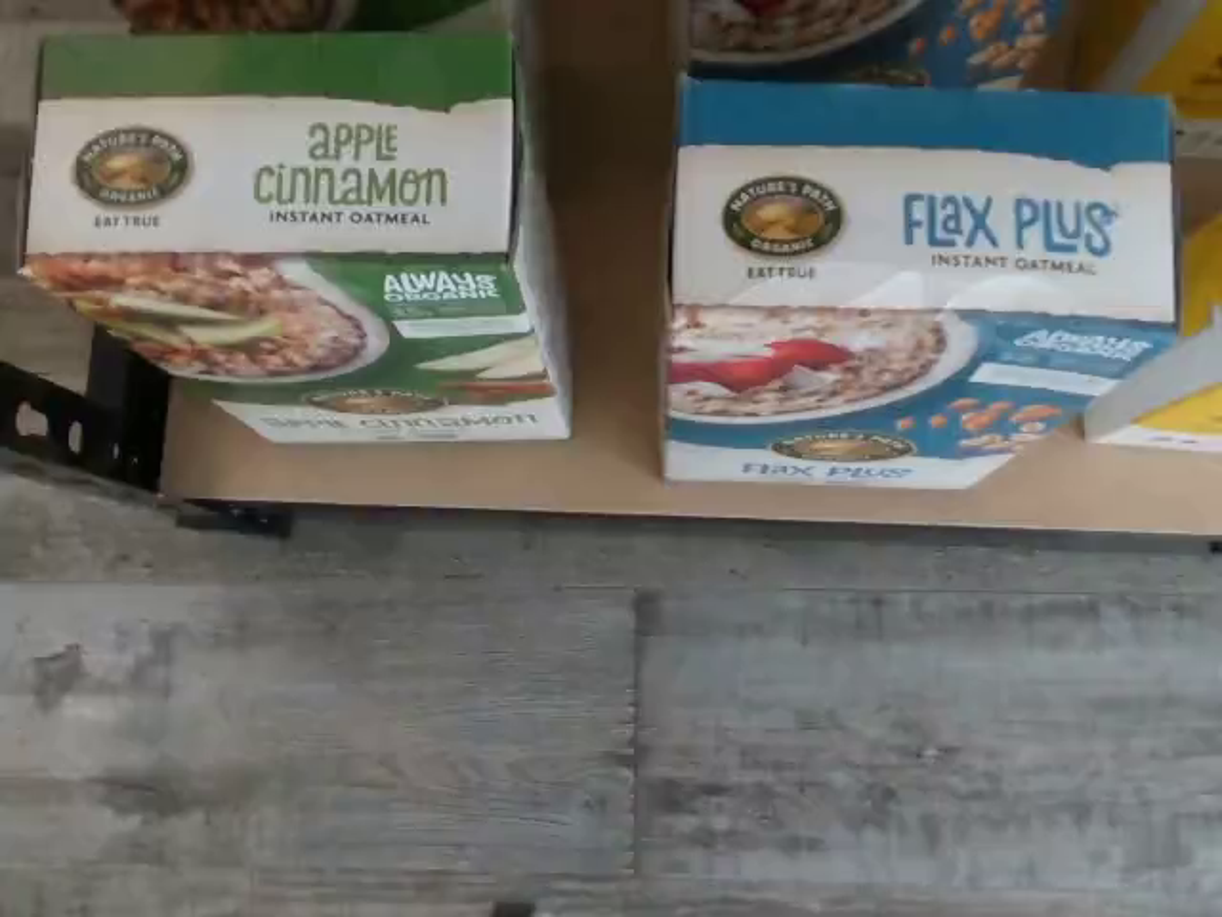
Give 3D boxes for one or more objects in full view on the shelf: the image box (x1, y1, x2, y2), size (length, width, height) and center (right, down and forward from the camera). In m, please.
1. blue oatmeal box: [664, 80, 1176, 489], [0.120, 0.080, 0.206], [0.080, -0.039, 0.381] m

